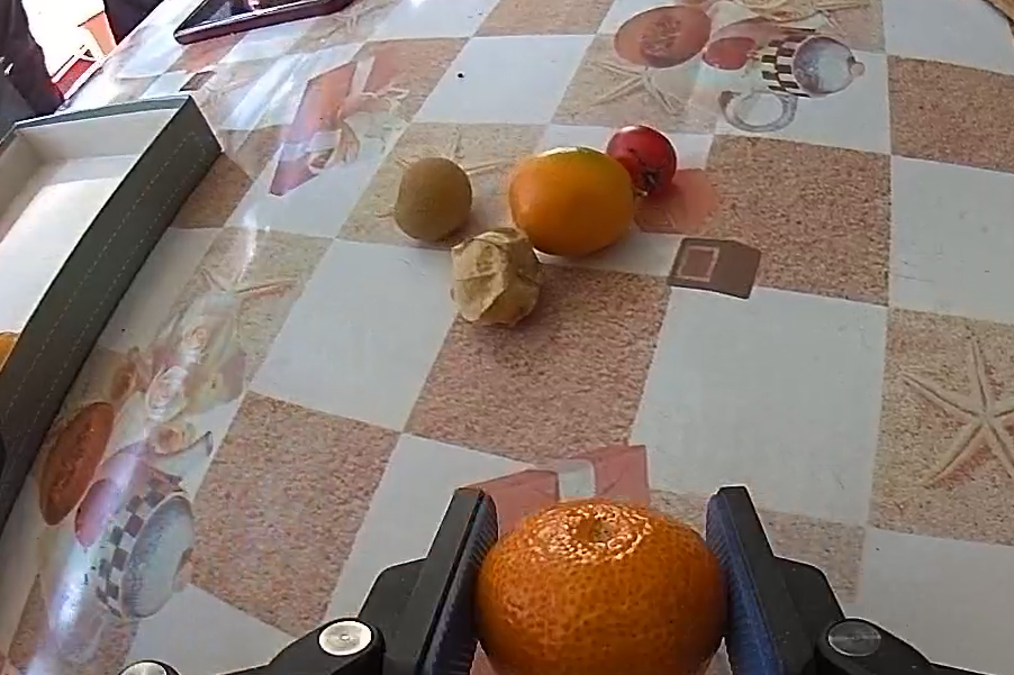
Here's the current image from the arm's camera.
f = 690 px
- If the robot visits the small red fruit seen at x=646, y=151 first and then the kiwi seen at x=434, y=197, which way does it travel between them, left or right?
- Left.
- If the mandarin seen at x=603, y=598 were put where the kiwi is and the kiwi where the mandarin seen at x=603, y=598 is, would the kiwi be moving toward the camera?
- Yes.
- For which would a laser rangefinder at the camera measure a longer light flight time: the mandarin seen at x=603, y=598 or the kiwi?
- The kiwi.
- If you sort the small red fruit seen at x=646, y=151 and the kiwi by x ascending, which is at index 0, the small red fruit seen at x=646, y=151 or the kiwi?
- The kiwi.
